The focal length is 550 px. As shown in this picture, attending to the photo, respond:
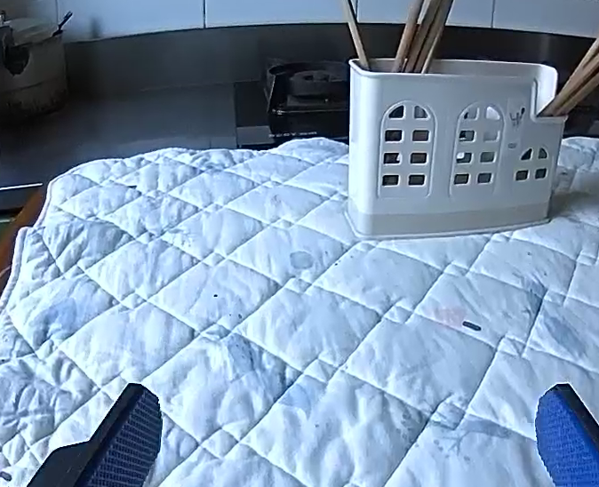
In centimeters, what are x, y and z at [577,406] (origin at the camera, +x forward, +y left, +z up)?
(9.8, -5.6, -3.3)

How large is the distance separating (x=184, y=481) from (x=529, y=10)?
127.9cm

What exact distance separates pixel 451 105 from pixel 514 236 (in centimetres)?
13.8

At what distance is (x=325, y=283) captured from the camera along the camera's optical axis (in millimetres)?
406

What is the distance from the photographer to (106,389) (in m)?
0.31

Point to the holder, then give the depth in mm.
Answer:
(454, 145), 428 mm

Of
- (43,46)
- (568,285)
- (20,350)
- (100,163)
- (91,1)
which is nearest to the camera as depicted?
(20,350)

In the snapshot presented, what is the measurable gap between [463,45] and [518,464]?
110.2cm

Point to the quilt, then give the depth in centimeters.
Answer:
(343, 363), 32.8 centimeters

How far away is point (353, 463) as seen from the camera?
0.844 feet

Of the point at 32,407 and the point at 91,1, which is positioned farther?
the point at 91,1

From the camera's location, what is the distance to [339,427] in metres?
0.28

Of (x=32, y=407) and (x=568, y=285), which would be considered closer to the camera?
(x=32, y=407)

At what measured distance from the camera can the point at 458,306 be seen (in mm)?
374

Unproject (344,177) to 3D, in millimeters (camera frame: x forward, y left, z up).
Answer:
(581, -47, 71)

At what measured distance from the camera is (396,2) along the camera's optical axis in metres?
1.12

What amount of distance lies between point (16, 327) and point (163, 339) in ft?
0.40

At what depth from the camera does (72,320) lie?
36.8 centimetres

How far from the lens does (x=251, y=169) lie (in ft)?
2.00
